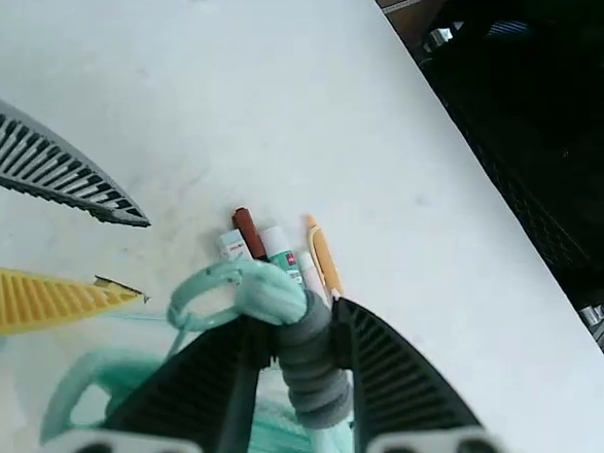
estimated depth of the stationery located at (279,250) (mm)	352
less depth (the surface at (315,198) vs the surface at (163,425))	surface at (163,425)
depth reading for the surface at (135,436) (mm)	80
